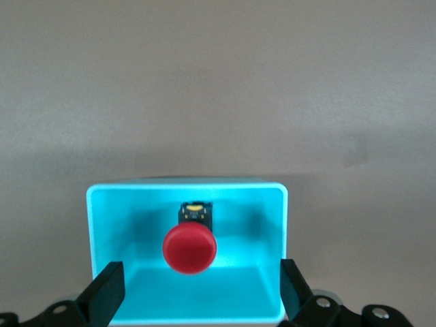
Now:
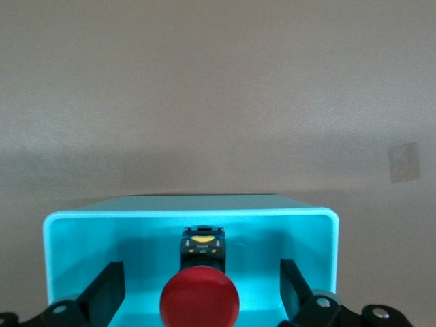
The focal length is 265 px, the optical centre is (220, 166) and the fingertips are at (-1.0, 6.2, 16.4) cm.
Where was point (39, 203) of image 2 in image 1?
[72, 184]
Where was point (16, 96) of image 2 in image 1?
[54, 103]
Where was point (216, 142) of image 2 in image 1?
[205, 136]
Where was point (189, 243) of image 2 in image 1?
[184, 210]
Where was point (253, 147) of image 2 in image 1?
[233, 140]
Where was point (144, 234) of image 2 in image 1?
[153, 207]
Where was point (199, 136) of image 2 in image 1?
[192, 132]
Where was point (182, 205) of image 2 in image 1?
[177, 182]
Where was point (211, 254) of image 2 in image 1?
[200, 219]
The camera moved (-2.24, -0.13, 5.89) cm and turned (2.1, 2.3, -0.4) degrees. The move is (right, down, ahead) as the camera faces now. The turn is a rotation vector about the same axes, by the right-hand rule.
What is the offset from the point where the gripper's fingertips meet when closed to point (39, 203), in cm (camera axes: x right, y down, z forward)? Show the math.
Same point in image 1: (72, 184)
Lens distortion: small
Corrected for the turn = (72, 184) rotated by (-2.1, -2.3, 0.4) degrees = (57, 193)
Shift in x = 57 - 39 = 18 px
Pixels from centre = 57 - 220 = -163 px
Depth = (focal length * move right - pixels from centre * move ahead) / shift = (265 * (-2.24) - (-163) * 5.89) / 18 = (-593.6 - (-960.07)) / 18 = 366.47 / 18 = 20.4 cm
Right of the camera ~ -14.1 cm
Down from the camera ~ 2.9 cm
From the fingertips = (right, down, depth) - fingertips = (-14.1, 2.9, 20.4) - (-1.0, 6.2, 16.4) = (-13.1, -3.3, 4.0) cm
Between the fingers? no
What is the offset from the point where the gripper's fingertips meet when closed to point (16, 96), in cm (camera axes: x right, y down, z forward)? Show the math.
Same point in image 1: (54, 103)
Lens distortion: small
Corrected for the turn = (54, 103) rotated by (-2.1, -2.3, 0.4) degrees = (41, 110)
Shift in x = 41 - 16 = 25 px
Pixels from centre = 41 - 220 = -179 px
Depth = (focal length * move right - pixels from centre * move ahead) / shift = (265 * (-2.24) - (-179) * 5.89) / 25 = (-593.6 - (-1054.31)) / 25 = 460.71 / 25 = 18.4 cm
Right of the camera ~ -14.4 cm
Down from the camera ~ -5.0 cm
From the fingertips = (right, down, depth) - fingertips = (-14.4, -5.0, 18.4) - (-1.0, 6.2, 16.4) = (-13.4, -11.2, 2.0) cm
Between the fingers? no
